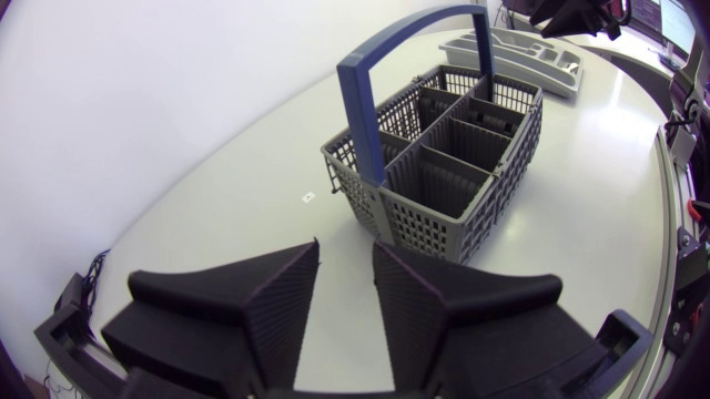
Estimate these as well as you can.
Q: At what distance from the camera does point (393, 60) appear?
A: Close to 26.9 inches.
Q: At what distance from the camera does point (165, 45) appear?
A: Close to 16.5 inches.
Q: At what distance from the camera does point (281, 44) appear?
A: Close to 23.9 inches.
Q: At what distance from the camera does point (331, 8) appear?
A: Close to 25.2 inches.
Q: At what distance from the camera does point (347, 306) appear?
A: Close to 9.4 inches.
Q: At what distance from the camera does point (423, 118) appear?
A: Close to 11.7 inches.
